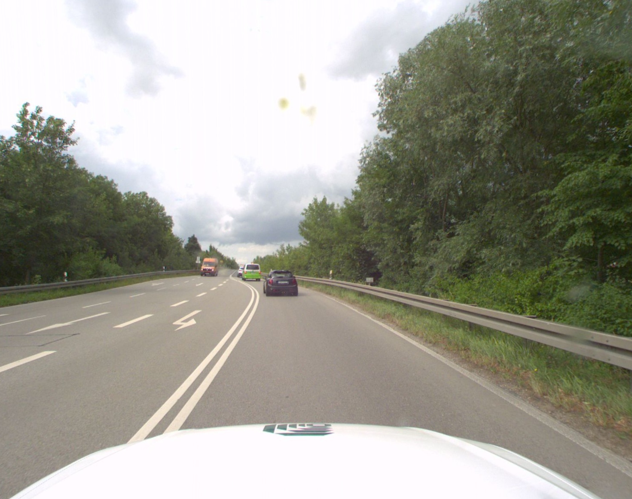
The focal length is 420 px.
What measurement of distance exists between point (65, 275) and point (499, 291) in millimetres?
26924

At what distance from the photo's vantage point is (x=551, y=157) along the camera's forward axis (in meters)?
12.9

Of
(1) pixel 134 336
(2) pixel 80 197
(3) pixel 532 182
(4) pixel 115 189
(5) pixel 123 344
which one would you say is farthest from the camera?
(4) pixel 115 189

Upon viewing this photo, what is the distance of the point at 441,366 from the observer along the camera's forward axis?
20.4 feet

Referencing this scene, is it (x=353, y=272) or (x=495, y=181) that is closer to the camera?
(x=495, y=181)

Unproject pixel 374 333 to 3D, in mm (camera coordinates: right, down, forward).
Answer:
(1253, 1853, 9280)

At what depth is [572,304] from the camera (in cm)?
884

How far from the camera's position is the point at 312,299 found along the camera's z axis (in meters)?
19.6

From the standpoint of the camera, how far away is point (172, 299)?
19982 millimetres

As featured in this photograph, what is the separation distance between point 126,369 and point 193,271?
5608cm

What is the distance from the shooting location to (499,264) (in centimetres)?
1354

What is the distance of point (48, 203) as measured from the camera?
23678 mm

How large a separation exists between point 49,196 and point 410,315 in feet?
81.1

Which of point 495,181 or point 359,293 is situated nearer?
point 495,181

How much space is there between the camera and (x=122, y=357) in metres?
6.90

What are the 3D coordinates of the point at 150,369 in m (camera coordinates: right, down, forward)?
(-2.51, 1.79, 6.06)

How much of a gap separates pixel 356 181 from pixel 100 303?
54.2 ft

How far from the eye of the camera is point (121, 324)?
11262 millimetres

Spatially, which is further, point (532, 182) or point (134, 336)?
point (532, 182)

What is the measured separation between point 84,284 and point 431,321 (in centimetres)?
2507

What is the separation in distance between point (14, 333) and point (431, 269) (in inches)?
556

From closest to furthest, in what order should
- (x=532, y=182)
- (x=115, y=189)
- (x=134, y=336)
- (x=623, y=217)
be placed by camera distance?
(x=134, y=336) → (x=623, y=217) → (x=532, y=182) → (x=115, y=189)

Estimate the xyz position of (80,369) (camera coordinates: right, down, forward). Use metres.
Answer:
(-3.61, 1.81, 6.09)
